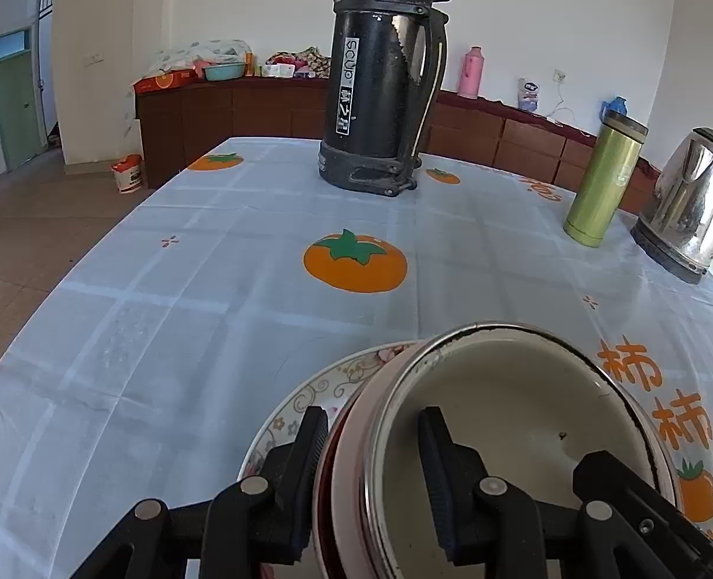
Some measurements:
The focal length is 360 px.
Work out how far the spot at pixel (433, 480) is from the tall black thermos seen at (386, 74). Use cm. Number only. 39.2
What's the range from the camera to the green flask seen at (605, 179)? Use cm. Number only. 35.7
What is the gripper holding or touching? a round cream-coloured container
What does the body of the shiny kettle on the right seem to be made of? shiny metal
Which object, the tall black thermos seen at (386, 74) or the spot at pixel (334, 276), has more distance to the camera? tall black thermos seen at (386, 74)
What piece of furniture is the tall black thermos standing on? table
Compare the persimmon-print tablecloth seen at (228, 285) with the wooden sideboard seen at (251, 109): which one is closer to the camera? persimmon-print tablecloth
